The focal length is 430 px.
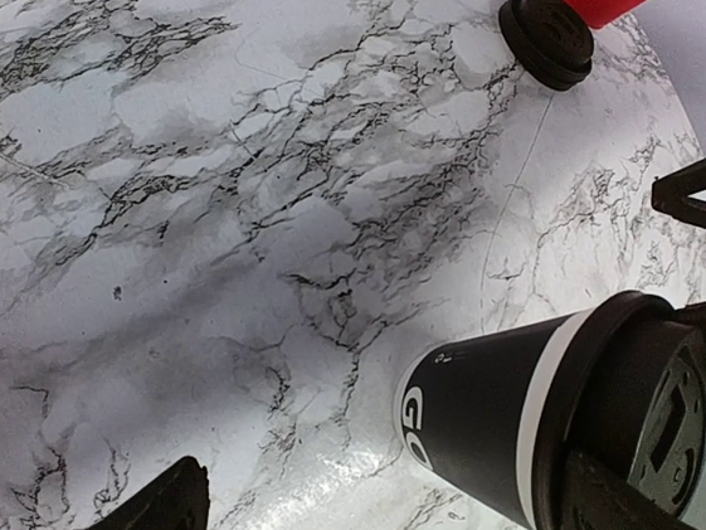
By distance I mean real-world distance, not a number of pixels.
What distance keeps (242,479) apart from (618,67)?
1.597 feet

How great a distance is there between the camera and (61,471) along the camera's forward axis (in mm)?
130

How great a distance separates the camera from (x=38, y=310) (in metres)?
0.139

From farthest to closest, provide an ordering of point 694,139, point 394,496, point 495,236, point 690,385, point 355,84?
1. point 694,139
2. point 495,236
3. point 355,84
4. point 394,496
5. point 690,385

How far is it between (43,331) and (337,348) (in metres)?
0.127

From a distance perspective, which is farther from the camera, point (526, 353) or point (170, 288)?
point (170, 288)

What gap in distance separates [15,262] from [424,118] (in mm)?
217

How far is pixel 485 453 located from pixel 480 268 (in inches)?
4.93

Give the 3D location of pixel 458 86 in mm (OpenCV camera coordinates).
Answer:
(66, -113, 246)

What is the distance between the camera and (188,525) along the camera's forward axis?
8.4 cm

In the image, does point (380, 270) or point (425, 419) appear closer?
point (425, 419)

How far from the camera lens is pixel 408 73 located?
231 mm

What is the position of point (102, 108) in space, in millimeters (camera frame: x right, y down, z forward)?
(-113, -69, 160)

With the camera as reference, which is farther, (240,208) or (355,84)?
(355,84)

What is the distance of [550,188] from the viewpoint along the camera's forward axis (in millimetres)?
265

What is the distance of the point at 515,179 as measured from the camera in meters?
0.251

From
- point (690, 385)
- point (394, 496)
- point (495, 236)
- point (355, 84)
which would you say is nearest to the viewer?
point (690, 385)

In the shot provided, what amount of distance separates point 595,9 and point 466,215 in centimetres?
30.5

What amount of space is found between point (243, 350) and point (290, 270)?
4.0 centimetres

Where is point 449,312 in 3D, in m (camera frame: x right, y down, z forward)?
(0.050, 0.025, 0.214)

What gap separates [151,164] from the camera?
0.167 metres

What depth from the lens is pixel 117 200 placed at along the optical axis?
15.9 cm

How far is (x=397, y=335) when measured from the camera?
0.200 metres
